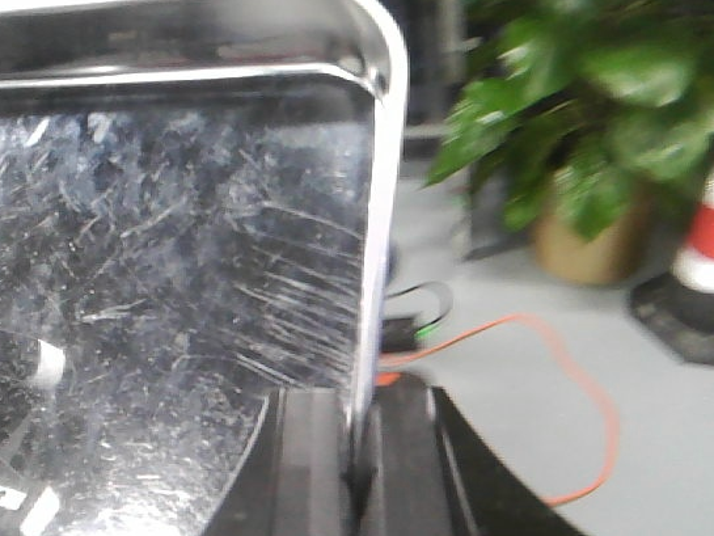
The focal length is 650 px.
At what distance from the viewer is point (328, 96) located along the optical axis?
199 millimetres

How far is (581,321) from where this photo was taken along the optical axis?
55.52 inches

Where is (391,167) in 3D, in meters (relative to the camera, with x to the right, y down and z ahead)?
(0.010, -0.030, 0.189)

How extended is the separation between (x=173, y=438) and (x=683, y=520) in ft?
3.485

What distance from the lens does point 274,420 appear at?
0.112 m

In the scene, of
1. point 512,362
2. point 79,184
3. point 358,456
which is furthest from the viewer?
point 512,362

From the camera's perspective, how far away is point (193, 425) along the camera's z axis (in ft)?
0.546

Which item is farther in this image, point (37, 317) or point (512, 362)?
point (512, 362)

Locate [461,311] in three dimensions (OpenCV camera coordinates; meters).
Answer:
(0.242, 0.100, 1.505)

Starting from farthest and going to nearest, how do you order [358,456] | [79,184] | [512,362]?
[512,362]
[79,184]
[358,456]

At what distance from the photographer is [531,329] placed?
1.386 m

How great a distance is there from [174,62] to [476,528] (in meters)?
0.166

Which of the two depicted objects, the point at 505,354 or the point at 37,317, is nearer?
the point at 37,317

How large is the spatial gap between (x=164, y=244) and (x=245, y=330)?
0.032 metres

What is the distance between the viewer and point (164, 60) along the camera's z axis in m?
0.196

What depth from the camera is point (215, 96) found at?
182 millimetres

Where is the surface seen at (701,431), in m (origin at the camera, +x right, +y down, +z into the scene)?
(0.561, 0.267, 1.080)

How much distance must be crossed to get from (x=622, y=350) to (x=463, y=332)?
31.8 cm

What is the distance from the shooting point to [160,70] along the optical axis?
0.193 meters

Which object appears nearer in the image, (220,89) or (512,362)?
(220,89)

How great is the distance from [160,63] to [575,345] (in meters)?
1.268

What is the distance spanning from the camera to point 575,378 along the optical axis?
1.234m

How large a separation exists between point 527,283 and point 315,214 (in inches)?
57.16
